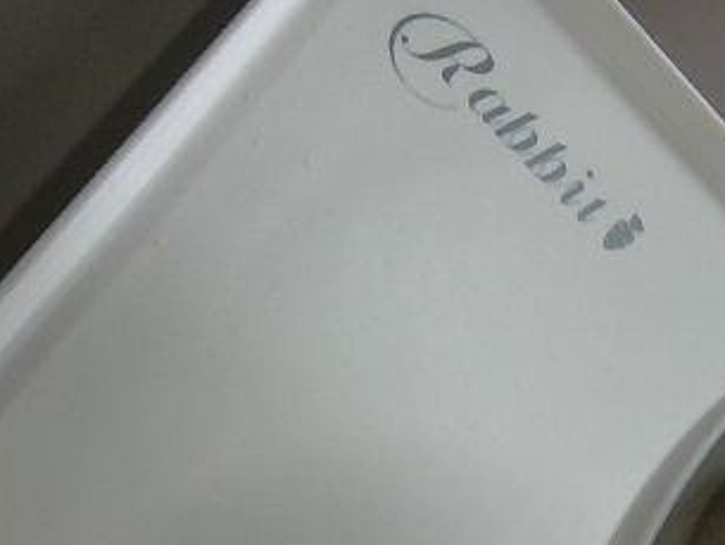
Prompt: distance the surface at <331, 132> and the cream tray at <248, 410>
1. 0.148m
2. 0.069m
Response: 2

Prompt: Which would the camera see as farther away: the cream tray at <248, 410> or the surface at <609, 113>?
1. the cream tray at <248, 410>
2. the surface at <609, 113>
Response: 2

Prompt: What's the camera's distance to the surface at <84, 184>?
1. 1.664m
2. 0.436m
3. 0.223m
4. 0.852m
Response: 3

Prompt: Compute the depth of the surface at <174, 410> in camera coordinates.
1. 0.031m
2. 0.114m
3. 0.216m
4. 0.060m
Response: 3

Prompt: Of the surface at <24, 296> and the surface at <331, 132>, which lies nearer to the camera?
1. the surface at <331, 132>
2. the surface at <24, 296>
Response: 2

Prompt: Does the surface at <272, 327> sit beyond the 0.43m mark from the camera?
1. Yes
2. No
Response: 2

